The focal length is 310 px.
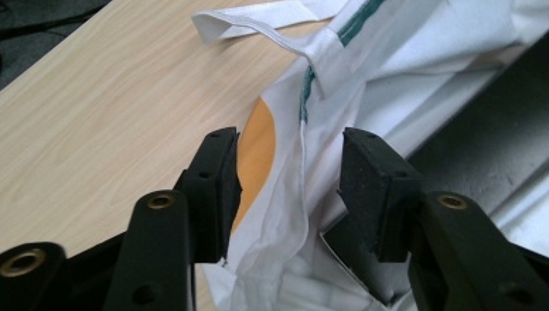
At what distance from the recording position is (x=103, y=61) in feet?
0.965

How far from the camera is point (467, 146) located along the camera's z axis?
0.166 meters

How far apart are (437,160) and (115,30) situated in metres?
0.310

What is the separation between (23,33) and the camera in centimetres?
119.6

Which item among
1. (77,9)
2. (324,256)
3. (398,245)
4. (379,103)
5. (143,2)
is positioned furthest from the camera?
(77,9)

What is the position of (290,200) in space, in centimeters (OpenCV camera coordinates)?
(0.8, 2.2, 14.9)

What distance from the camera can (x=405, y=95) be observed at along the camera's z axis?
0.772 feet

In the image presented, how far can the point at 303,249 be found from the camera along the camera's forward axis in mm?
215

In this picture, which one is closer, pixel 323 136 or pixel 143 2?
pixel 323 136

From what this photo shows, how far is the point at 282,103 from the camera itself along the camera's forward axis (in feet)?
0.653

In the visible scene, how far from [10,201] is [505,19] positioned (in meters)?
0.409

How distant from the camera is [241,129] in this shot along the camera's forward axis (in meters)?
0.252

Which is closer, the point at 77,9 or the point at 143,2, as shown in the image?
the point at 143,2

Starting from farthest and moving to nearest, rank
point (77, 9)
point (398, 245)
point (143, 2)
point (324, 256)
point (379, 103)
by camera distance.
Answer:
point (77, 9)
point (143, 2)
point (379, 103)
point (324, 256)
point (398, 245)

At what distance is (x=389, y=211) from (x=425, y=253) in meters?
0.013

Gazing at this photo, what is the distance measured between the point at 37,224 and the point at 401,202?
299mm

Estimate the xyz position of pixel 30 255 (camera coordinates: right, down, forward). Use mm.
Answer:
(-48, 20, 60)

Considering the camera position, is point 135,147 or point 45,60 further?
point 45,60

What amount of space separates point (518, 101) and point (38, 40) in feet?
4.975

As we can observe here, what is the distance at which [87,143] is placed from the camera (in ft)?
0.892

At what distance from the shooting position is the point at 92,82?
28.9 centimetres

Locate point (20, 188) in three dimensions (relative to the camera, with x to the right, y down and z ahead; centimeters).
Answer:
(-22.7, 3.0, 27.0)

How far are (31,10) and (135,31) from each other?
4.407 ft
